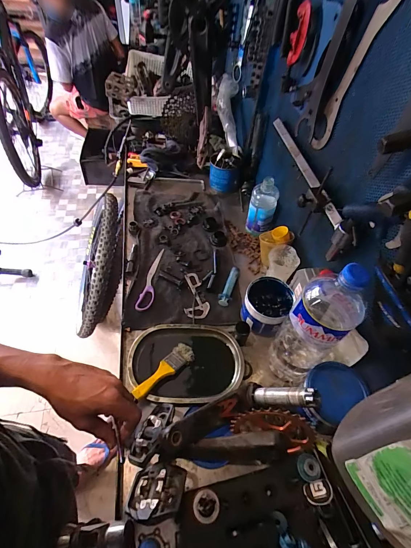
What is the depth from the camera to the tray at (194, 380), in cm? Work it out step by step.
Edge pixels: (126, 364), (244, 364)
True size parallel to the image plane ≈ 23.9 cm
Apparent size = 244 − 126 = 118 px
Focal length ≈ 280 px
Depth = focal length × true size ÷ apparent size = 280 × 23.9 ÷ 118 = 56.7 cm
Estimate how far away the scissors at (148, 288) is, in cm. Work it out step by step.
Edge pixels: (164, 249), (138, 311)
True size parallel to the image plane ≈ 16.4 cm
Apparent size = √((164 − 138)² + (311 − 249)²) = 67 px
Depth = focal length × true size ÷ apparent size = 280 × 16.4 ÷ 67 = 68.5 cm
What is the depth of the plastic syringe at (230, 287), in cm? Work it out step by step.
Edge pixels: (236, 267), (221, 306)
True size parallel to the image plane ≈ 10.3 cm
Apparent size = √((236 − 221)² + (306 − 267)²) = 42 px
Depth = focal length × true size ÷ apparent size = 280 × 10.3 ÷ 42 = 68.7 cm
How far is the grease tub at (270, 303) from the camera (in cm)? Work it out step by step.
Edge pixels: (278, 279), (252, 332)
True size parallel to the image plane ≈ 13.1 cm
Apparent size = √((278 − 252)² + (332 − 279)²) = 59 px
Depth = focal length × true size ÷ apparent size = 280 × 13.1 ÷ 59 = 62.2 cm
